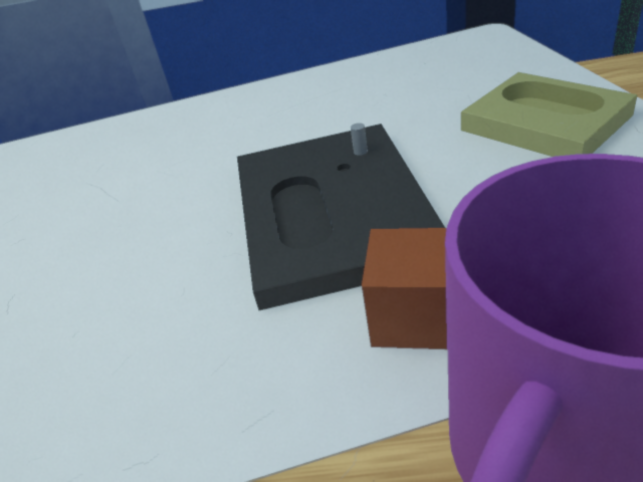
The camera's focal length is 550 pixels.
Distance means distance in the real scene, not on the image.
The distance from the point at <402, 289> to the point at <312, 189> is 5 inches.
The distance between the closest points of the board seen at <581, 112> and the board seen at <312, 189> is 2 inches.
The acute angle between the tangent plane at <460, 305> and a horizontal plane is 90°.
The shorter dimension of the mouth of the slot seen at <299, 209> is 1 inch.
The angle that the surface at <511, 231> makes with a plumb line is 0°.
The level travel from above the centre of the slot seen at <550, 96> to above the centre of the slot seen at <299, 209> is 8 inches.
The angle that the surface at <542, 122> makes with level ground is 0°.
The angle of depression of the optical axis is 38°.
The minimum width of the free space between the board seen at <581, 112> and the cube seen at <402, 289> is 5 inches.
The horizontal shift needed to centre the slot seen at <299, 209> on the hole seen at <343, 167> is 2 inches.
